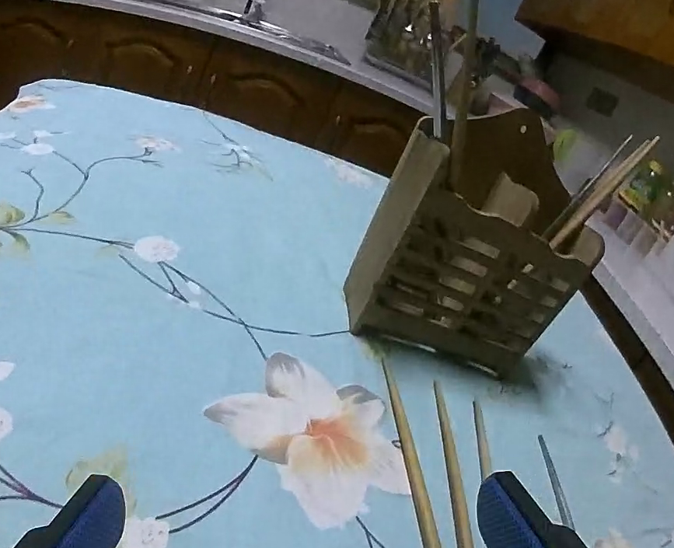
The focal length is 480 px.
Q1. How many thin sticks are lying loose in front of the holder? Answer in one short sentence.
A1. Four thin sticks are lying loose in front of the holder.

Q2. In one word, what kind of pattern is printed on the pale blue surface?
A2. Floral

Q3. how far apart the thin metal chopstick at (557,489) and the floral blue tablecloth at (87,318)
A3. 31.7 cm

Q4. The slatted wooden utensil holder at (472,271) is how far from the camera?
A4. 30.7 cm

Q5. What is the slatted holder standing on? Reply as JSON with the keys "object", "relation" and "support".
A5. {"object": "slatted holder", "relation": "on", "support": "tablecloth"}

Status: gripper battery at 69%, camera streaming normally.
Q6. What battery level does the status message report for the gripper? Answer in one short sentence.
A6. The gripper battery is at 69%.

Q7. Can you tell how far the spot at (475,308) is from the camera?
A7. 32.5 cm

